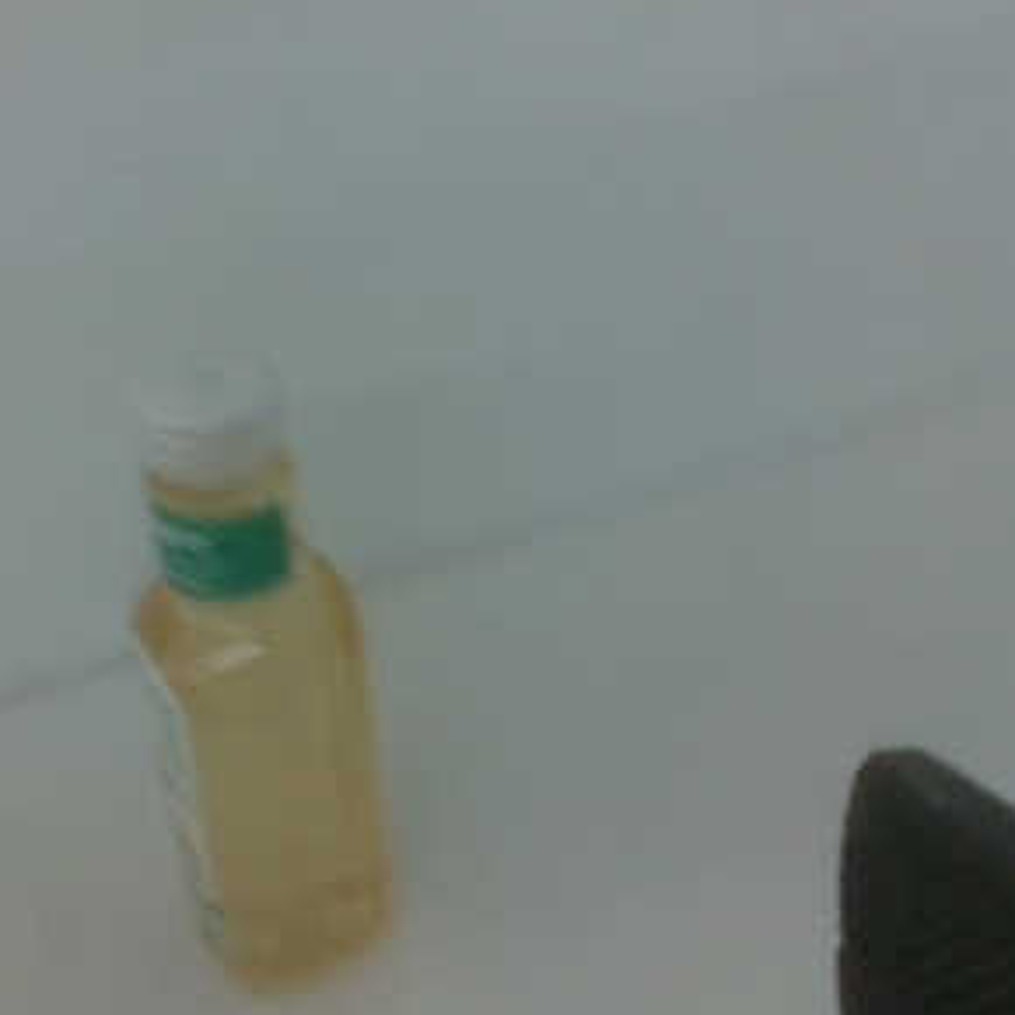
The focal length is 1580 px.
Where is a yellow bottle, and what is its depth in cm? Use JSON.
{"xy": [253, 719], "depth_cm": 43.5}
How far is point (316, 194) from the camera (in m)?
0.559
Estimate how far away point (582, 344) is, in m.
0.640
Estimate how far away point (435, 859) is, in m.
0.546
